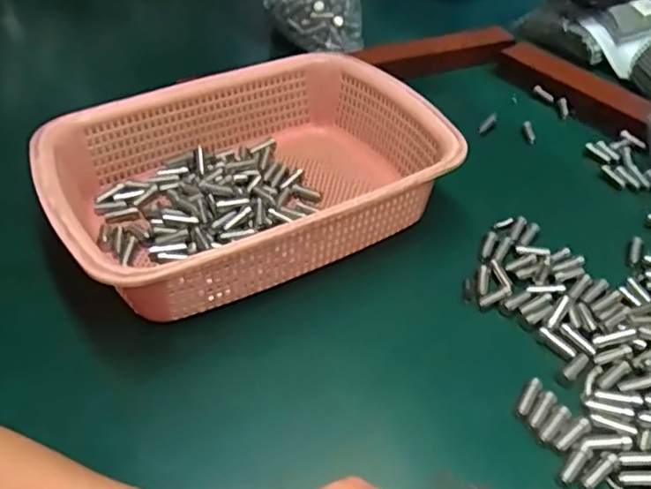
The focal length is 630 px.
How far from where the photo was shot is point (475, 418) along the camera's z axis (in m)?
0.387

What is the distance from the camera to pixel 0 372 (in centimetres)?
42.1

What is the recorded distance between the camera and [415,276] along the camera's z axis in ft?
1.524

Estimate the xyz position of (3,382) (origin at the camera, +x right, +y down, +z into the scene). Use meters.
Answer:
(-0.216, 0.092, 0.418)

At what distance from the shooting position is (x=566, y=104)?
66.3cm

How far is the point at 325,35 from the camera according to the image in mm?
745

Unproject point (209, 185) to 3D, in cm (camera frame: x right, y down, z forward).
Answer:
(-9.7, -4.9, 52.2)

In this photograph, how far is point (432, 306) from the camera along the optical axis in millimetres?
448

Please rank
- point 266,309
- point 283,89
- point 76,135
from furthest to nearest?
point 283,89, point 76,135, point 266,309

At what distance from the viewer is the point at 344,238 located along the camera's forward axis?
1.493ft

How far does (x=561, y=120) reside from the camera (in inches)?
25.53

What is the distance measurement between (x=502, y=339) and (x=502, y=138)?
270 mm

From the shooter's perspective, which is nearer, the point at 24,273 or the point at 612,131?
the point at 24,273

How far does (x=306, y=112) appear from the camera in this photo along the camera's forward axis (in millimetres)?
615

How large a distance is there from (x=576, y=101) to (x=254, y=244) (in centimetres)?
44.0

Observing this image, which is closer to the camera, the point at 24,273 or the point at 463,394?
the point at 463,394

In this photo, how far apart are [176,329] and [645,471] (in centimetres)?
30.0

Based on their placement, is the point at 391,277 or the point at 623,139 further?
the point at 623,139

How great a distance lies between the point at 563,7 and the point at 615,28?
9.4cm

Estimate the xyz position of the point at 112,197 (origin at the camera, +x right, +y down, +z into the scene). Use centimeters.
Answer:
(-17.9, -4.0, 52.6)

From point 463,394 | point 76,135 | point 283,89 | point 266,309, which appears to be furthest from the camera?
point 283,89

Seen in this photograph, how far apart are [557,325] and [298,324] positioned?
177 millimetres

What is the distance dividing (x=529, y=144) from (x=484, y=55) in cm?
18.0
